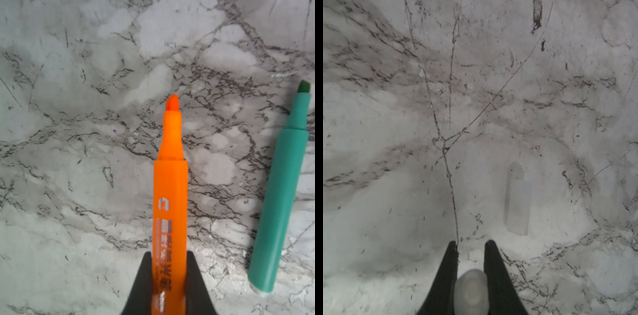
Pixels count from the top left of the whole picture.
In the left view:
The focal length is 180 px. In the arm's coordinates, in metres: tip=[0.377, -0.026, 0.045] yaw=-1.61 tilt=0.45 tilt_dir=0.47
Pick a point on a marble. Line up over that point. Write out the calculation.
Marble: pixel (45, 136)
Where the gripper would land: (166, 260)
Gap right in the picture ≈ -0.114 m
Gap up in the picture ≈ 0.067 m
Picture right, in the arm's axes = (cos(yaw), sin(yaw)) = (cos(-1.61), sin(-1.61)) = (-0.039, -0.999)
Picture up, in the arm's axes = (-sin(yaw), cos(yaw)) = (0.999, -0.039)
Move = gap right × picture right + gap up × picture up = -0.114 × (-0.039, -0.999) + 0.067 × (0.999, -0.039) = (0.071, 0.111) m
Target = tip + move = (0.377, -0.026) + (0.071, 0.111) = (0.448, 0.085) m
Distance to move = √(0.071² + 0.111²) = 0.132 m
Lined up already (within 0.02 m)? 0.132 ≥ 0.02, so no
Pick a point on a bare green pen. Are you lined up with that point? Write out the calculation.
Bare green pen: pixel (279, 207)
Where the gripper would land: (166, 260)
Gap right in the picture ≈ 0.062 m
Gap up in the picture ≈ 0.023 m
Picture right, in the arm's axes = (cos(yaw), sin(yaw)) = (cos(-1.61), sin(-1.61)) = (-0.039, -0.999)
Picture up, in the arm's axes = (-sin(yaw), cos(yaw)) = (0.999, -0.039)
Move = gap right × picture right + gap up × picture up = 0.062 × (-0.039, -0.999) + 0.023 × (0.999, -0.039) = (0.021, -0.063) m
Target = tip + move = (0.377, -0.026) + (0.021, -0.063) = (0.398, -0.089) m
Distance to move = √(0.021² + (-0.063)²) = 0.066 m
Lined up (within 0.02 m)? 0.066 ≥ 0.02, so no
